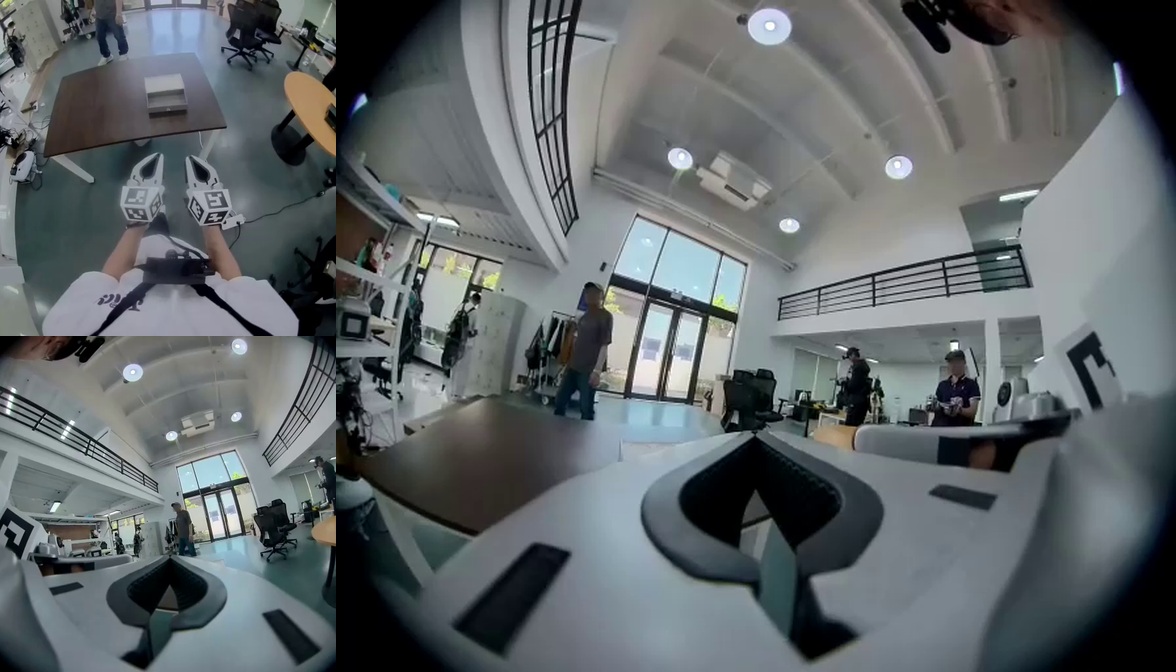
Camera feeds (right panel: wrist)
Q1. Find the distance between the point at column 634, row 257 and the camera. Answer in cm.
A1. approx. 429.0 cm

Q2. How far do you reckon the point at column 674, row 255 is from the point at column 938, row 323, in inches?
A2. approx. 249.1 in

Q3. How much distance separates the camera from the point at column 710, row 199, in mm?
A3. approx. 5019 mm

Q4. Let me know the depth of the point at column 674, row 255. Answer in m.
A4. approx. 4.995 m

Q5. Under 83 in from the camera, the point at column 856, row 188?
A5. no

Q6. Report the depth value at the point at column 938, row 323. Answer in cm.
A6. approx. 292.6 cm

